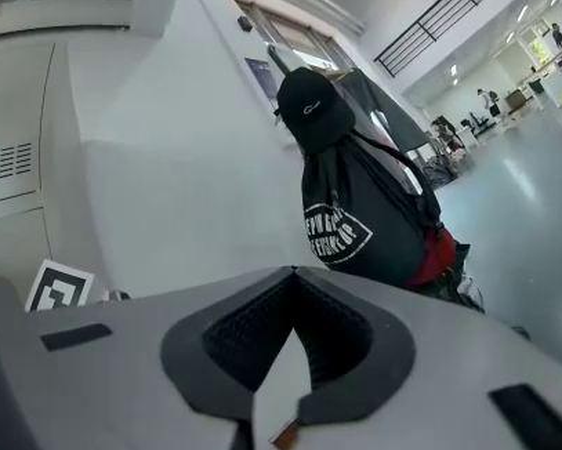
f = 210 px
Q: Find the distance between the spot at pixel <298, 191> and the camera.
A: 1.21 meters
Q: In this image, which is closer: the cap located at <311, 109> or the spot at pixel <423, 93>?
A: the cap located at <311, 109>
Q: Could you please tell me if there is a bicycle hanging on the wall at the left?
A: No, there isn't.
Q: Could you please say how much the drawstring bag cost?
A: Sorry, the photo can't tell me that.
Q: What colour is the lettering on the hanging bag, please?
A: It is white.
